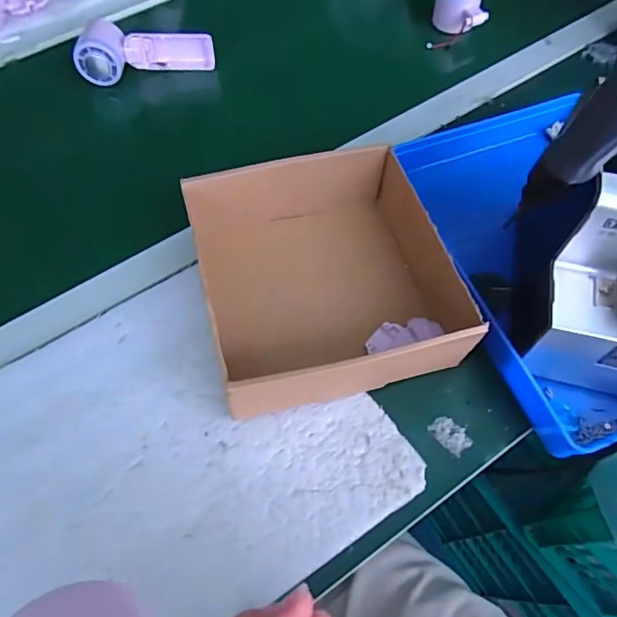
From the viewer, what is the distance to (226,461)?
1.183 ft

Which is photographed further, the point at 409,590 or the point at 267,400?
the point at 409,590

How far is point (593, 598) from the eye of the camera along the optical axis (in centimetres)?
60.0

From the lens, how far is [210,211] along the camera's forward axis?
0.410 meters

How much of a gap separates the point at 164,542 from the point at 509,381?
291mm

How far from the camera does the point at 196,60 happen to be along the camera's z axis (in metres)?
0.605

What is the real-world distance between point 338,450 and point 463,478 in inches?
3.81

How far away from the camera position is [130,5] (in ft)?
2.251

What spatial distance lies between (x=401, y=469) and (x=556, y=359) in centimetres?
14.2

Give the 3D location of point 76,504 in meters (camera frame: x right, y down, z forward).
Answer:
(-0.173, 0.146, 0.344)

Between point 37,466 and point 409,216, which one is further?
point 409,216

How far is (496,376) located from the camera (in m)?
0.401

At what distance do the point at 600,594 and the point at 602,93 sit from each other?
0.612 meters

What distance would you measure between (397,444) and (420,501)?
0.140 ft

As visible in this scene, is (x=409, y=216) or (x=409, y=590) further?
(x=409, y=216)

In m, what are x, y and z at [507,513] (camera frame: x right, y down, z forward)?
(0.276, 0.285, 0.664)

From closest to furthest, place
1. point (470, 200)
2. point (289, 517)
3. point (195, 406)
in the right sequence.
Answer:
1. point (289, 517)
2. point (195, 406)
3. point (470, 200)

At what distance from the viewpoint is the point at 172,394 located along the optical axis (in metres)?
0.387

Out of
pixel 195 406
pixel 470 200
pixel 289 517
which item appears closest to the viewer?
pixel 289 517

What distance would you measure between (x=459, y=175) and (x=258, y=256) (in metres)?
0.215

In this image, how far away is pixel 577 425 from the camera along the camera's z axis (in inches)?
14.53

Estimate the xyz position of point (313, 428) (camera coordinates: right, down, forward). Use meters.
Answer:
(0.004, 0.094, 0.371)

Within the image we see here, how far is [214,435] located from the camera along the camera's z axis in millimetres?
370
